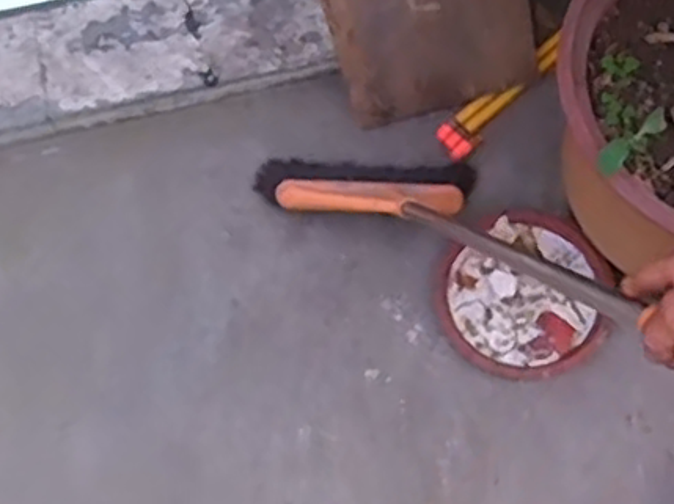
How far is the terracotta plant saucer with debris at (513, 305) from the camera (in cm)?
129.2
